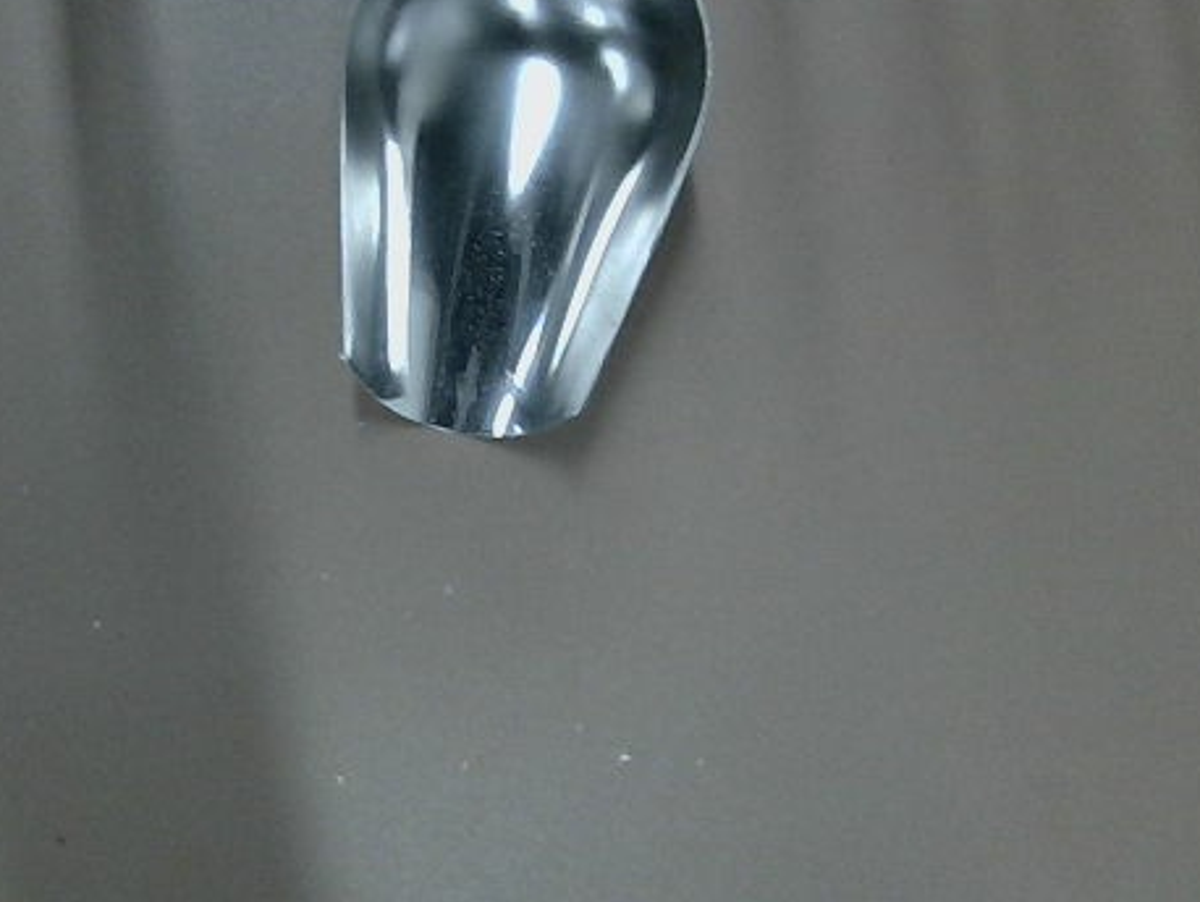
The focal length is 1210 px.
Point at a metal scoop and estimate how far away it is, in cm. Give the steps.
Position in the image: (509, 218)
Edges: (344, 101), (703, 109)
Apparent size = sqrt((703 - 344)**2 + (109 - 101)**2) = 359 px
Physical size ~ 9.6 cm
Depth = focal length * physical size / apparent size = 1210 * 9.6 / 359 = 32.4 cm
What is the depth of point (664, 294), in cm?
35.6
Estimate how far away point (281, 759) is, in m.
0.346
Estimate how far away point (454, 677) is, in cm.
34.8
